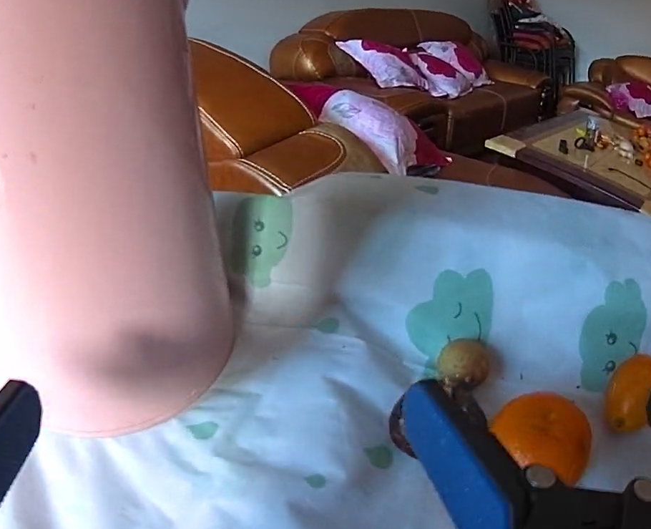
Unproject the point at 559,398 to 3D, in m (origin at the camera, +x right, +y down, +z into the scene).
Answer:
(0.099, 0.053, 0.156)

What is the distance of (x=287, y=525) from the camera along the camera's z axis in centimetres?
14.1

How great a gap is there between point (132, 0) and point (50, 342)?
12.8 cm

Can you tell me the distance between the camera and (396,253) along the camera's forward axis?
0.226 metres

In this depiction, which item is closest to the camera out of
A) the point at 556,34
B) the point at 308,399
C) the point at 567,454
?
the point at 567,454

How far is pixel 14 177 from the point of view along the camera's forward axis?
0.107m

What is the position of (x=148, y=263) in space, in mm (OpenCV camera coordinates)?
(-65, 0, 153)

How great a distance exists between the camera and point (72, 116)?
0.362 ft

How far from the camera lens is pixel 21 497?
13.1cm

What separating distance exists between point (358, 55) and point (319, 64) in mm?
220

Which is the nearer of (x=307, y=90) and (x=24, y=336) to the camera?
(x=24, y=336)

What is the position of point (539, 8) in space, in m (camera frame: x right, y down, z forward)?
(2.255, -2.391, 3.391)

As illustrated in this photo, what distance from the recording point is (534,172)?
1393mm

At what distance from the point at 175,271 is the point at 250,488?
0.301 feet

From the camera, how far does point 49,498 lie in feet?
0.444

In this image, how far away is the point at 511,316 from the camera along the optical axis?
0.698 feet

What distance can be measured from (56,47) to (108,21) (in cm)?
1.8

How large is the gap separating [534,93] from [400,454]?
3303 mm

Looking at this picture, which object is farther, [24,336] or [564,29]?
[564,29]

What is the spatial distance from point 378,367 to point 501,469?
13.2 centimetres

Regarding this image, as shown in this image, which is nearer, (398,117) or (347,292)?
(347,292)

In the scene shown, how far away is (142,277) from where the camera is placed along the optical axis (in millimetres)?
152

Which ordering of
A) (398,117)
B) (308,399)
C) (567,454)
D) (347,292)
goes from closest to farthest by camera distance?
1. (567,454)
2. (308,399)
3. (347,292)
4. (398,117)
